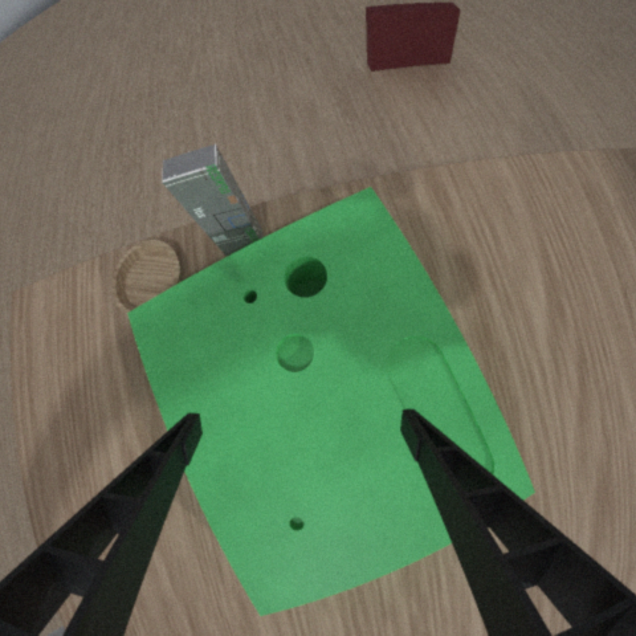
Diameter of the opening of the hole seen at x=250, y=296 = 8 mm
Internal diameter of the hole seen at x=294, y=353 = 21 mm
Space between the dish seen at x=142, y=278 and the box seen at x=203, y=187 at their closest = 34 mm
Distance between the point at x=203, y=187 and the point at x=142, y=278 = 126 mm
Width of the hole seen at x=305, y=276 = 25 mm
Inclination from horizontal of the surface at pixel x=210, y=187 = 90 degrees
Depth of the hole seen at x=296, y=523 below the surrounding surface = 5 mm
